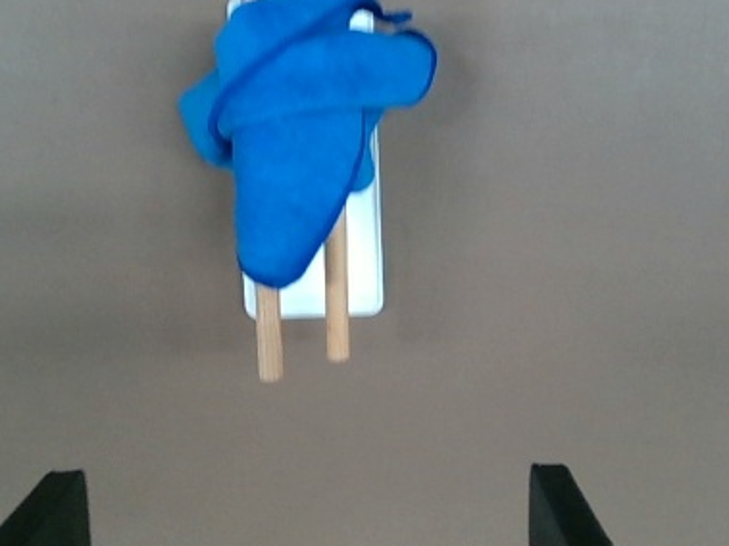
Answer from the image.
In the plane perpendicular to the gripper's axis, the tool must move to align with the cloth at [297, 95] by 25 millimeters left and 97 millimeters up.
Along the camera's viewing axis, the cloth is 416 millimeters out.
